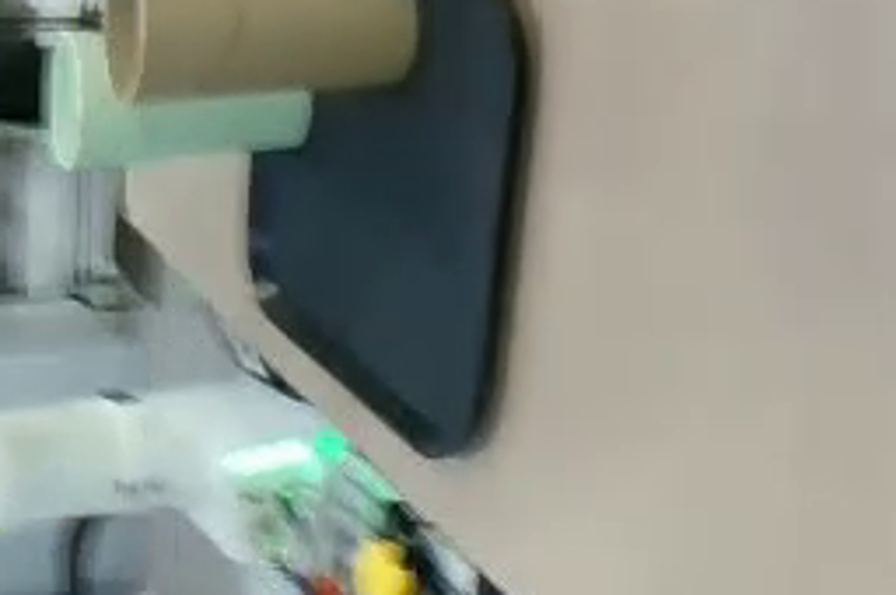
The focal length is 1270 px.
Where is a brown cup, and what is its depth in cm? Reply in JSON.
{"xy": [208, 22], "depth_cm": 60.2}
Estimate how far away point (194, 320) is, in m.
3.846
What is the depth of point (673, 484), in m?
0.518
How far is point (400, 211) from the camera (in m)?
0.710
